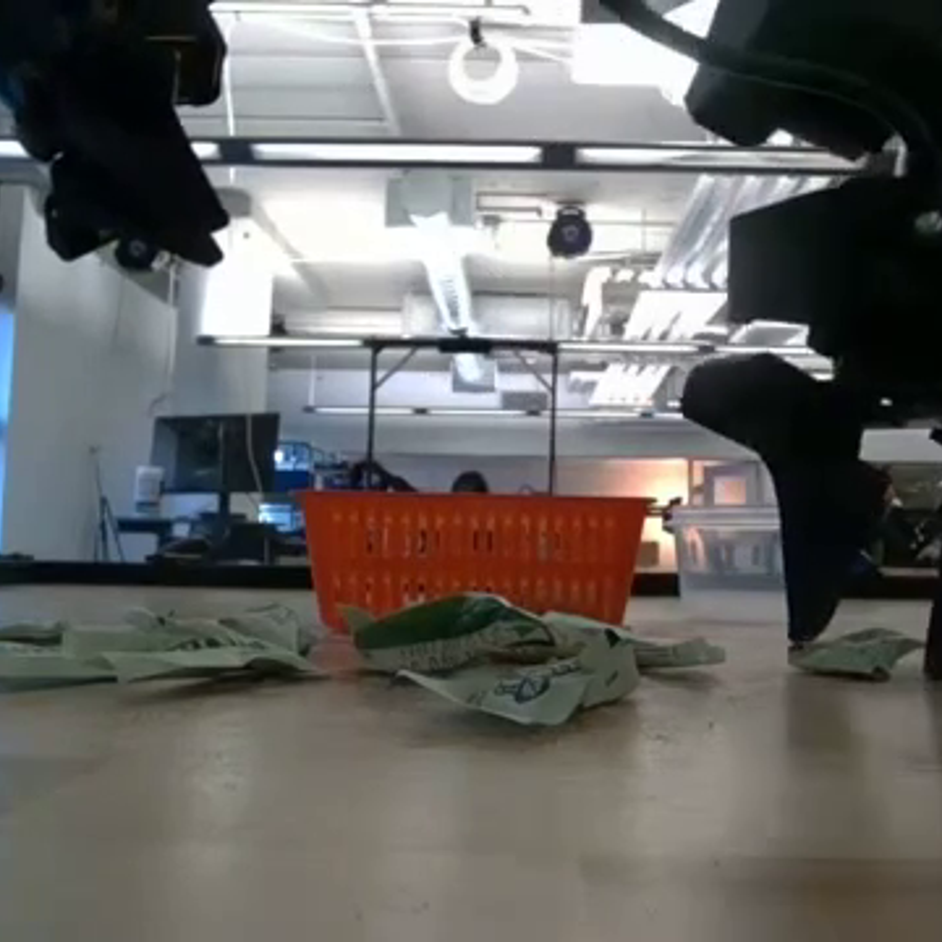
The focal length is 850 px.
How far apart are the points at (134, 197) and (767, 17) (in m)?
0.315
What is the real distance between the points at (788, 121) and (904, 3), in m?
0.044
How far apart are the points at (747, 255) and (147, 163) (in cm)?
27.2
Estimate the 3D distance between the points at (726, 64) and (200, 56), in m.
0.300
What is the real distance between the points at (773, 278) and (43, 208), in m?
0.379
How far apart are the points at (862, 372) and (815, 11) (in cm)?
11.4
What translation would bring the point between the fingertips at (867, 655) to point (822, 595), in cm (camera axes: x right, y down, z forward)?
-0.5, -1.5, 2.4
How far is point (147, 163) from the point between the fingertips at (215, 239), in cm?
4.5
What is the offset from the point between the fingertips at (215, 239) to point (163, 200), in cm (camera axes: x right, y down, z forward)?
-3.3, -2.5, 1.9
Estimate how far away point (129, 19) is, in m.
0.376
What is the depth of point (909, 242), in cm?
21.6
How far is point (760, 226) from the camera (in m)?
0.248
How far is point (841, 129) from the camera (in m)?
0.272
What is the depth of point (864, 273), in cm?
23.0
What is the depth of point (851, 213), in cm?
22.4
